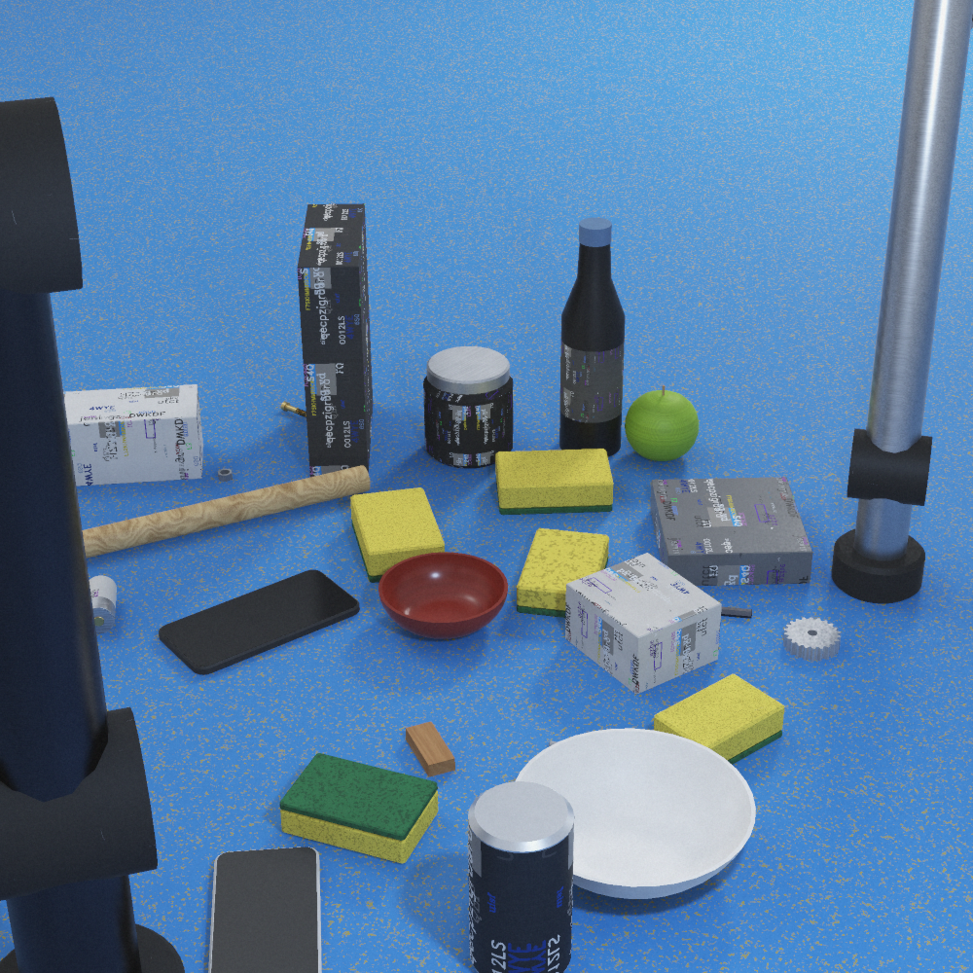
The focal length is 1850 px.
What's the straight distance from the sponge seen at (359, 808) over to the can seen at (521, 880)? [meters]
0.20 m
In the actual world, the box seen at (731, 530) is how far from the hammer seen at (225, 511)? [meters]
0.45 m
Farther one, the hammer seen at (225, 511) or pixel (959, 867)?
the hammer seen at (225, 511)
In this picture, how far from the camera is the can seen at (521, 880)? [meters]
1.13 m
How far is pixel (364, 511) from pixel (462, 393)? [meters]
0.16 m
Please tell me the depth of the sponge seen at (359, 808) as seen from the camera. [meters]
1.29 m
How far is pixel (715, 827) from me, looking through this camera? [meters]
1.29 m
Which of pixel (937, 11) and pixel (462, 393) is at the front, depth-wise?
pixel (937, 11)
